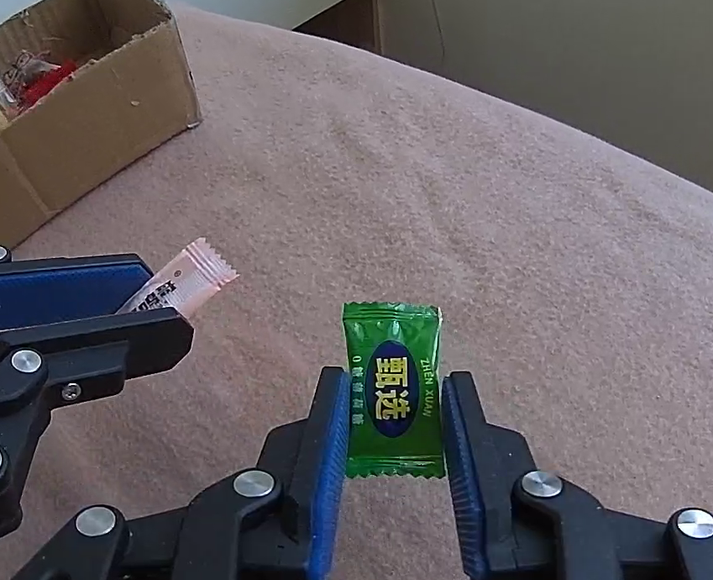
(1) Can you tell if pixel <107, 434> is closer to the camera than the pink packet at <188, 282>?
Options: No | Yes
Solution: No
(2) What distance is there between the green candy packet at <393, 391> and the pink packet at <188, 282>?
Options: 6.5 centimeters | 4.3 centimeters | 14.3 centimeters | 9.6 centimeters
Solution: 6.5 centimeters
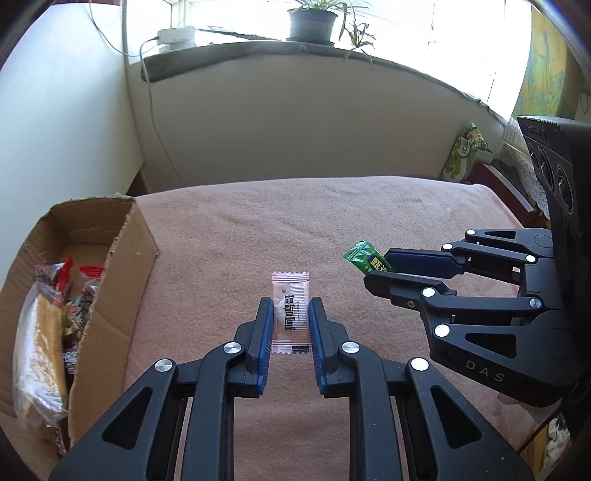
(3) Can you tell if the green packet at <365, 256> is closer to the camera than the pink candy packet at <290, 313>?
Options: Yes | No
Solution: No
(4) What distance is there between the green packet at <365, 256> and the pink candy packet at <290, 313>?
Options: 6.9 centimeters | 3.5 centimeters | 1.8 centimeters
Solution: 6.9 centimeters
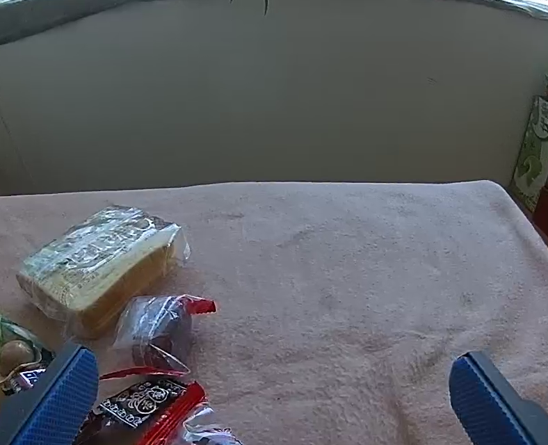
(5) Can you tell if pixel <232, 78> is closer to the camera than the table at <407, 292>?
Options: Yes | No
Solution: No
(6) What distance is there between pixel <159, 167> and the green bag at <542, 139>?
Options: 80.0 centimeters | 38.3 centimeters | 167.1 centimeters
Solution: 80.0 centimeters
